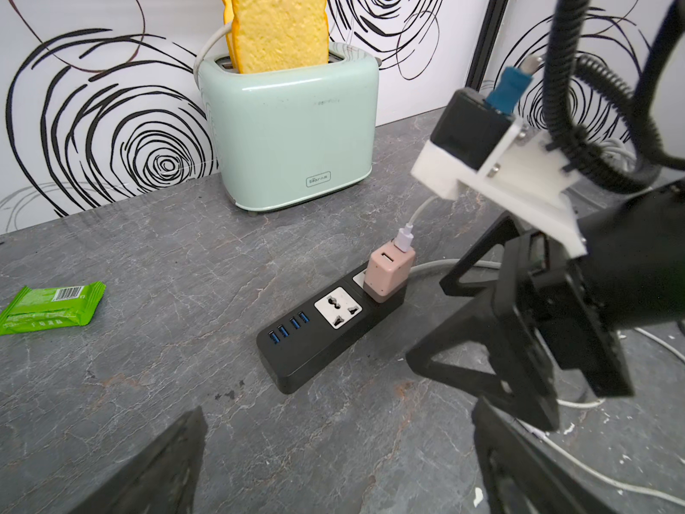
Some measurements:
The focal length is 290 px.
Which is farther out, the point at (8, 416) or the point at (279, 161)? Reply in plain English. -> The point at (279, 161) is further away.
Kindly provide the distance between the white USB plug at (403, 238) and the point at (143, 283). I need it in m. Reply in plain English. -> Best guess: 0.291 m.
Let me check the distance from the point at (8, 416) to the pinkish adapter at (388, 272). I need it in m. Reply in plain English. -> Approximately 0.330 m.
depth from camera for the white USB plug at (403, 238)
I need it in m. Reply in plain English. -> It's about 0.254 m away.
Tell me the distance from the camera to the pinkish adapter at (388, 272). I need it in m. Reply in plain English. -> Looks like 0.248 m.
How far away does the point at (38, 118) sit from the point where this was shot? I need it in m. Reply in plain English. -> Depth: 0.357 m.
